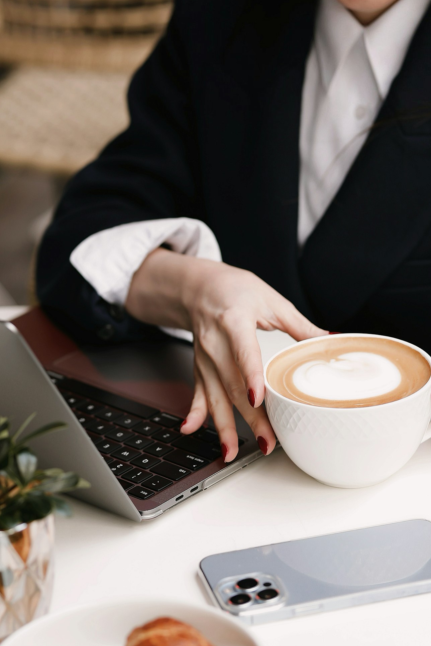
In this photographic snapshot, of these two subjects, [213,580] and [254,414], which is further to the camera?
[254,414]

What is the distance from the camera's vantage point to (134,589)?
721mm

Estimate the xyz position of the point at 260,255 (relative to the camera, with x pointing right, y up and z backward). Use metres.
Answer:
(0.06, 0.08, -1.27)

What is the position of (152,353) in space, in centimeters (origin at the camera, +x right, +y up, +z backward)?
(-7, -3, -106)

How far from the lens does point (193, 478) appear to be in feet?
2.68

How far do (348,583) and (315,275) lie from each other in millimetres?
574

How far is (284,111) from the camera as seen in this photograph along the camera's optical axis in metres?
1.22

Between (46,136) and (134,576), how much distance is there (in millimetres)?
1694

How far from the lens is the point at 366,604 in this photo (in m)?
0.69

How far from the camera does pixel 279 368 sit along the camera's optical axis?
827 mm

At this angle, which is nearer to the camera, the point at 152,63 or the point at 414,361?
the point at 414,361

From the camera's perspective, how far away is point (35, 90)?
2514mm

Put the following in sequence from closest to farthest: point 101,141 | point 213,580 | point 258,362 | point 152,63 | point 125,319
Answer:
point 213,580 → point 258,362 → point 125,319 → point 152,63 → point 101,141

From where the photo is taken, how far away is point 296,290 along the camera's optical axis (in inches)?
48.6

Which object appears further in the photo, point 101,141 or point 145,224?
point 101,141

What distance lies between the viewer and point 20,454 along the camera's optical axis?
0.61 meters

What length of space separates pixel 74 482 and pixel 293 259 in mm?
664

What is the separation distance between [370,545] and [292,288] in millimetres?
540

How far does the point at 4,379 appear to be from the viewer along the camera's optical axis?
688 millimetres

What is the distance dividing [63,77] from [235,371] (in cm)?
185

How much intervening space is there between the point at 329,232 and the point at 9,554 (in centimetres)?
68

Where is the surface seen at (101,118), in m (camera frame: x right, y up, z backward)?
(-0.27, 0.48, -2.35)

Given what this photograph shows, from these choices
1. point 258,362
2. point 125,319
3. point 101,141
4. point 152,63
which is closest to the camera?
point 258,362
